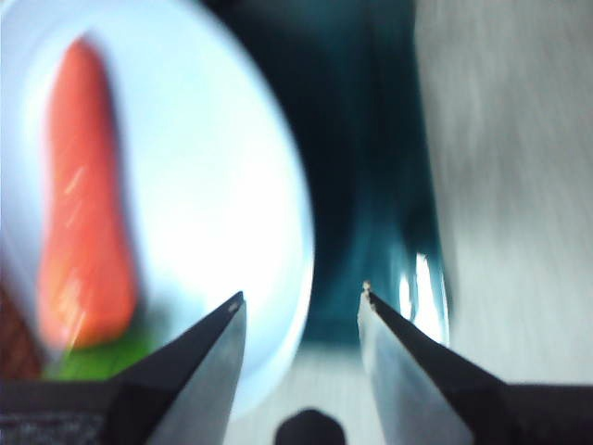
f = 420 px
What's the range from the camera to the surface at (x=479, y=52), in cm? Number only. 13.1
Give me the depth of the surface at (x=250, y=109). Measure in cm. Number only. 15.5
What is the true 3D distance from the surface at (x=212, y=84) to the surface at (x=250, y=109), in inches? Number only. 0.8
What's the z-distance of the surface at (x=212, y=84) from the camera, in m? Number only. 0.162
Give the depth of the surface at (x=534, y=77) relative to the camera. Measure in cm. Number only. 12.7
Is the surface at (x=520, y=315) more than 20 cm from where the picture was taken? no
